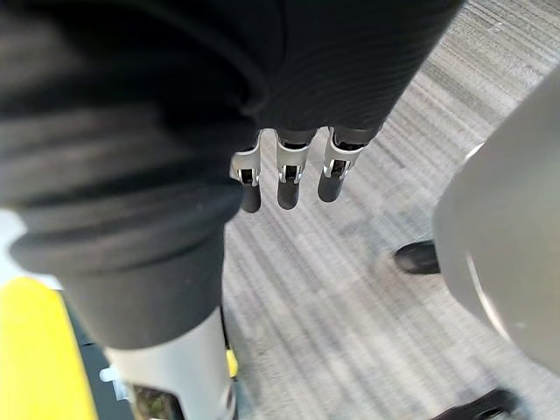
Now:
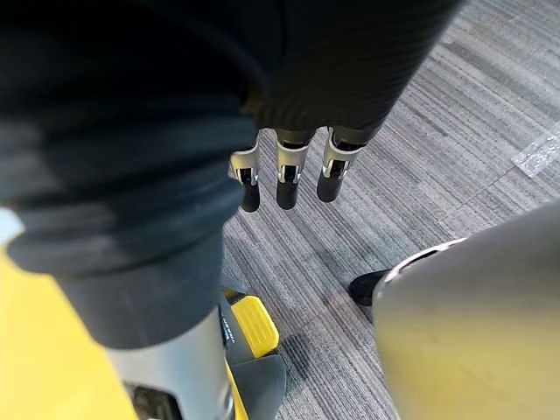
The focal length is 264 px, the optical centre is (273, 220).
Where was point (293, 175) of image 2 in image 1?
on the gripper
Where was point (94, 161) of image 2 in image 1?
on the gripper
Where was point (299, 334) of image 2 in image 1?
[248, 364]
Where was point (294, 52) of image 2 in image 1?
on the gripper
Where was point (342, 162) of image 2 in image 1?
on the gripper
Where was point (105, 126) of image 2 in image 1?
on the gripper
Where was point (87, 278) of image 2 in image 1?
on the gripper
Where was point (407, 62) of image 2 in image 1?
on the gripper
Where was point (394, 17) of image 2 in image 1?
on the gripper
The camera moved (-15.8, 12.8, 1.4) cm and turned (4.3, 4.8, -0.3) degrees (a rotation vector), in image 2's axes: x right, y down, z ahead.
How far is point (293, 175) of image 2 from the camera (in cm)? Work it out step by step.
In image 1: it moves with the camera, so can't triangulate
Depth by eye: about 16.3 cm
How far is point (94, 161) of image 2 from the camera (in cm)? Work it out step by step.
In image 1: it moves with the camera, so can't triangulate
Depth by eye: about 4.2 cm
